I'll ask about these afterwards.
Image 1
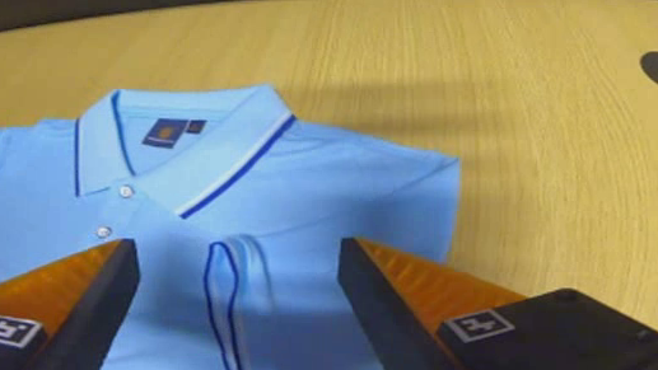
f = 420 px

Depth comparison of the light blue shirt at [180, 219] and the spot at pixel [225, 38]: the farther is the spot at pixel [225, 38].
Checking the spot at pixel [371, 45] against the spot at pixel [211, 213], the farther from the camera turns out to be the spot at pixel [371, 45].
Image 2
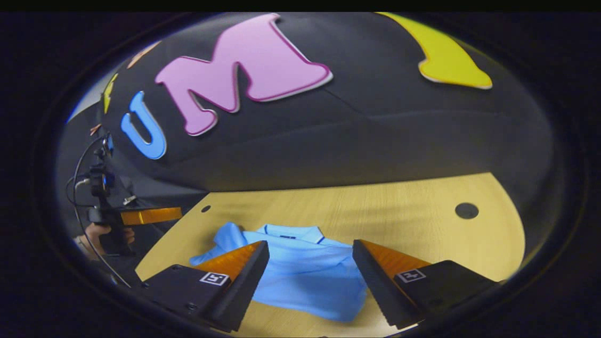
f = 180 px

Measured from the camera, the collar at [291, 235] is 15.4 inches away.
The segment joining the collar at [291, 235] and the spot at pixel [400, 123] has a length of 15.2 inches.
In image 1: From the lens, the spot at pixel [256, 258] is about 9.5 inches away.
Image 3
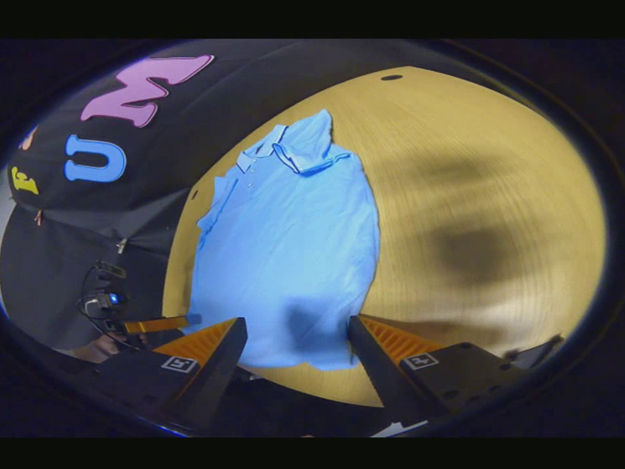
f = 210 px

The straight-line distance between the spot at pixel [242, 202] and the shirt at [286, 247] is 7.5 inches.
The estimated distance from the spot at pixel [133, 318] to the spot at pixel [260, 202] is 49.2 inches.
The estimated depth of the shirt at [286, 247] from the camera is 10.5 inches.
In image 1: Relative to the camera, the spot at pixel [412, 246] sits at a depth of 9.3 inches.
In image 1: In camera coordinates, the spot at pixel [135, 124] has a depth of 12.5 inches.
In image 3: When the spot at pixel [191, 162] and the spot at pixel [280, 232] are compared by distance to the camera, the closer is the spot at pixel [280, 232].
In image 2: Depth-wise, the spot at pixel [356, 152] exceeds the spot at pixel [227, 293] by 13.2 inches.
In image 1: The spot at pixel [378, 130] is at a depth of 11.8 inches.
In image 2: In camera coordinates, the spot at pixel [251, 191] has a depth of 27.1 inches.
